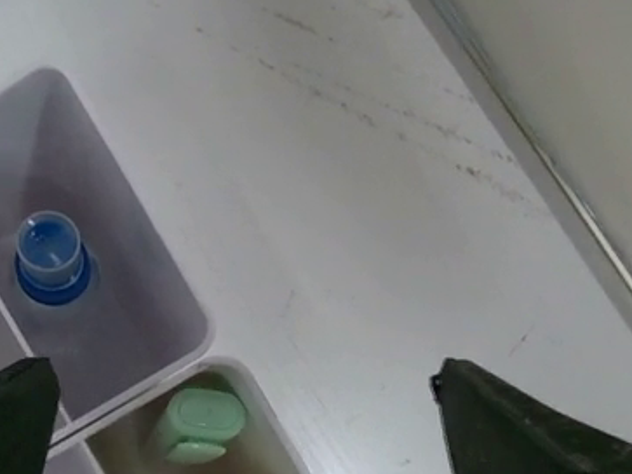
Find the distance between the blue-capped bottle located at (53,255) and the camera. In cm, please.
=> 18.3
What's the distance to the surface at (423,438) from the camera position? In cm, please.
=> 34.2
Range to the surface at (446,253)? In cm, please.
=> 37.4
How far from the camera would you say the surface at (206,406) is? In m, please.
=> 0.196
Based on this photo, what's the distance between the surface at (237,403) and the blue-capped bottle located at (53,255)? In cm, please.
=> 6.7
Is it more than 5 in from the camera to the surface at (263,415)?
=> Yes.
